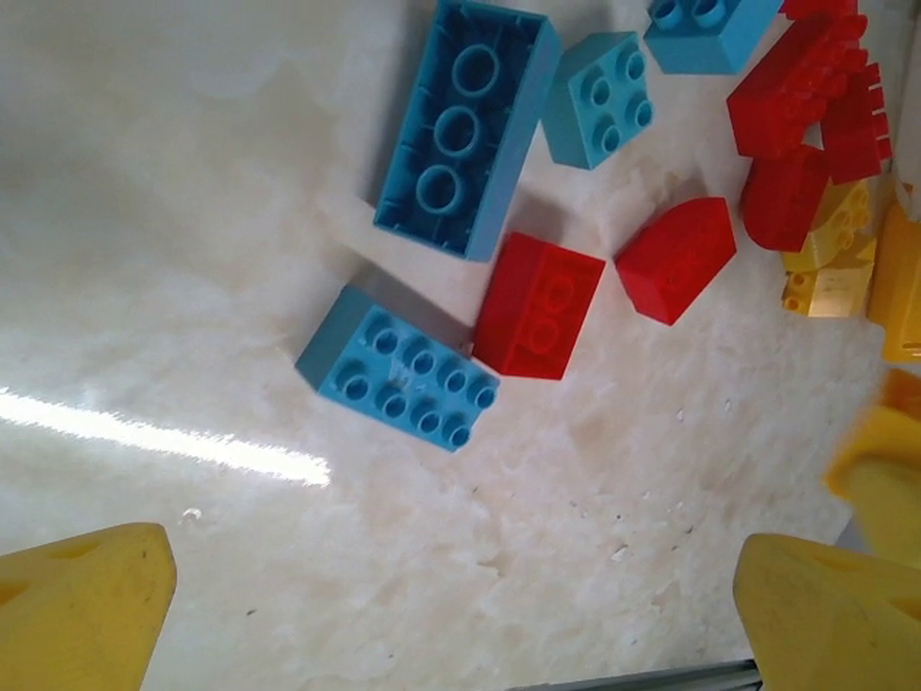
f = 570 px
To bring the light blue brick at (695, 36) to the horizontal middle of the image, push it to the left.
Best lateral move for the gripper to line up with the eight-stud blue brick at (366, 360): left.
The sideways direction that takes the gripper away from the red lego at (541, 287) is left.
